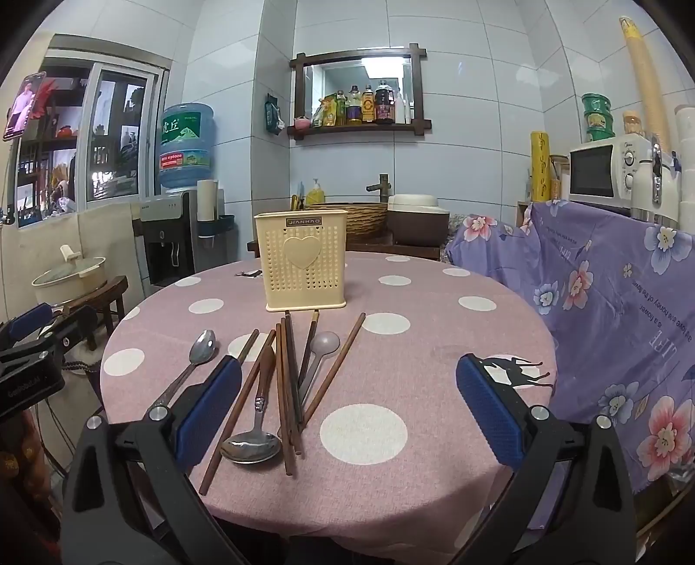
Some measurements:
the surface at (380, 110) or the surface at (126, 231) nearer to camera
The surface at (126, 231).
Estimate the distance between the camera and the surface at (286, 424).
19.1 cm.
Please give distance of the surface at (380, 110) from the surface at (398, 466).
137.4 cm.
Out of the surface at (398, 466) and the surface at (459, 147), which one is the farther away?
The surface at (459, 147).
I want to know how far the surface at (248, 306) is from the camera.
45.0 cm.
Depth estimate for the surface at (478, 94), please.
106.4 cm.
